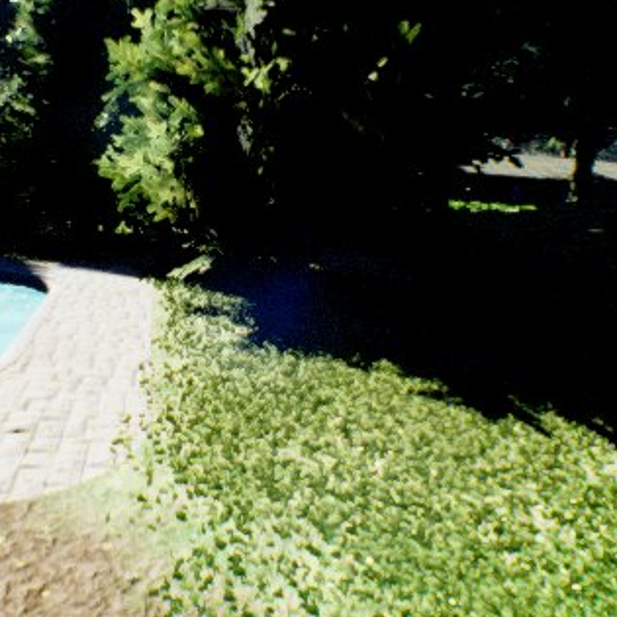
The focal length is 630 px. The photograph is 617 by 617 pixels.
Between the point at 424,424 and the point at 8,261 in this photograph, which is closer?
the point at 424,424

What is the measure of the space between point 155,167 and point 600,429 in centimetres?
1002

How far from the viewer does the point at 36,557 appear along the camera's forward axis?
233 inches

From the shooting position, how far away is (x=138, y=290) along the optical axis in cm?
1700

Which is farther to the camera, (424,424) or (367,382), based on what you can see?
(367,382)

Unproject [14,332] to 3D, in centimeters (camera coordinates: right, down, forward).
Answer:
(-871, 73, 1762)

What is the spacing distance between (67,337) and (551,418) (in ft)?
28.7

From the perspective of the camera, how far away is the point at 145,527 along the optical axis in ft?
22.0

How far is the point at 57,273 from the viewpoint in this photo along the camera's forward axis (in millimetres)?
17915

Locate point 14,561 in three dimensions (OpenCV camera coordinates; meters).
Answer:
(-2.74, 2.32, 5.82)

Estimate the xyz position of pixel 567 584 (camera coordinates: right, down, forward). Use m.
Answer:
(2.34, 2.54, 7.09)

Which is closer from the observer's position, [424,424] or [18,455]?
[18,455]

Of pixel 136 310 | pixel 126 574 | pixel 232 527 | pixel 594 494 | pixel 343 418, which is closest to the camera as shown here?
pixel 126 574

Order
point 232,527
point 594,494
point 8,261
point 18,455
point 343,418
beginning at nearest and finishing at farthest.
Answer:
point 232,527
point 18,455
point 594,494
point 343,418
point 8,261

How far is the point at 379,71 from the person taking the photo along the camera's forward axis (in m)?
13.5

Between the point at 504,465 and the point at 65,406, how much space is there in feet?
20.2

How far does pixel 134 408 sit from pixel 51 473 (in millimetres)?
2208

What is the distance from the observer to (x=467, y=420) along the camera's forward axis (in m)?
10.9

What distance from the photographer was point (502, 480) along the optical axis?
9179 millimetres

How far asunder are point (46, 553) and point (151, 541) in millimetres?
1036

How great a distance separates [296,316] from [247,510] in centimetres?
915

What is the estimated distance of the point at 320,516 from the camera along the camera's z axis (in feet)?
24.7

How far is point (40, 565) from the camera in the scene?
19.2ft
